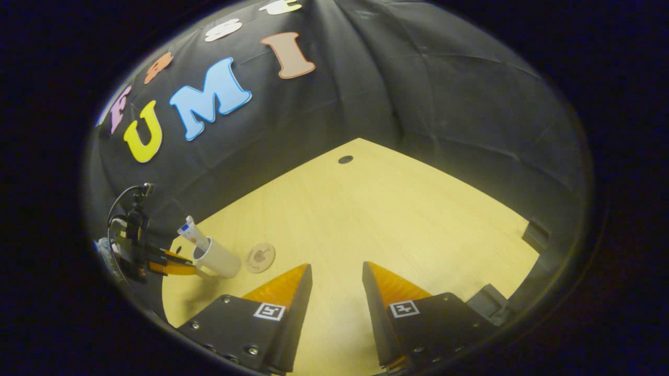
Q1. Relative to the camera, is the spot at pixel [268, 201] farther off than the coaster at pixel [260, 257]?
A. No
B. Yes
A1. B.

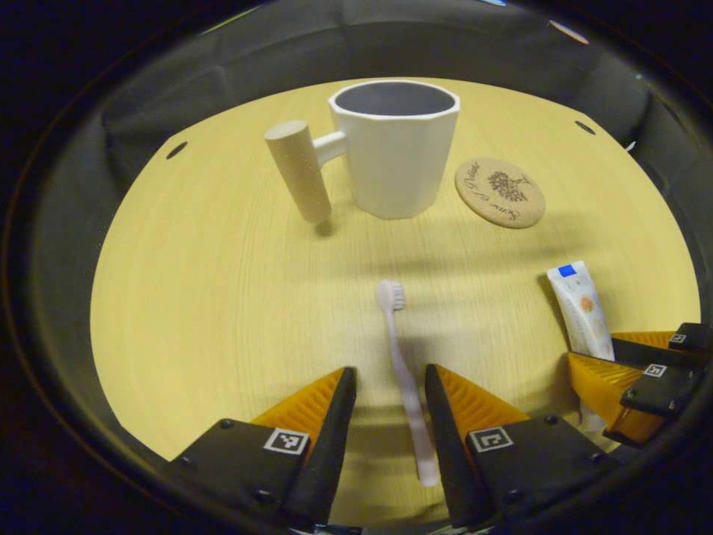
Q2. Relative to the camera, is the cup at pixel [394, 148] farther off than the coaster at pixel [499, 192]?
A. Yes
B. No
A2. B.

